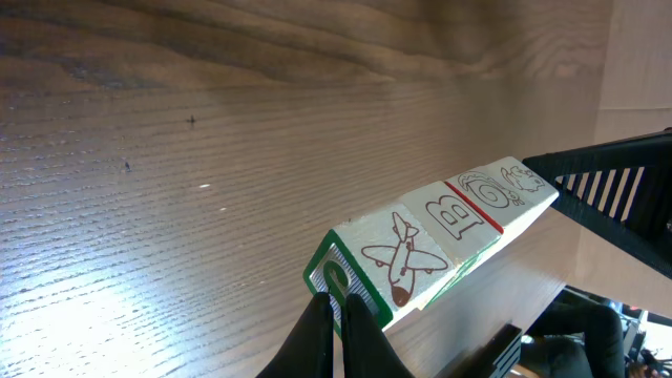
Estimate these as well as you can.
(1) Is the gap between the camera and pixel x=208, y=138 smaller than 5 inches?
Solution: no
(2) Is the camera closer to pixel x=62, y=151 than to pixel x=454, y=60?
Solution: yes
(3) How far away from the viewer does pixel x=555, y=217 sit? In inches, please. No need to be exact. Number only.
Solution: 25
